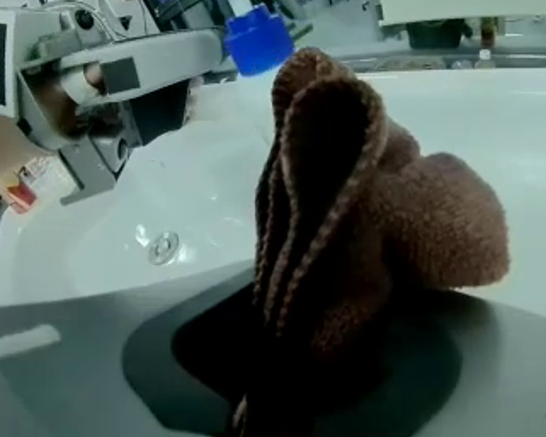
1. Which sits in front relative to the camera, the spot at 167,12 or the spot at 470,24?
The spot at 470,24.
2. Can you see whether the spot at 147,26 or the spot at 478,0 is farther from the camera?
The spot at 147,26.
3. From the viewpoint of this shot, is the spot at 108,2 under 3 meters away? Reply YES or NO.
YES.
4. Quick one: depth of the spot at 165,28?
1.62 meters.
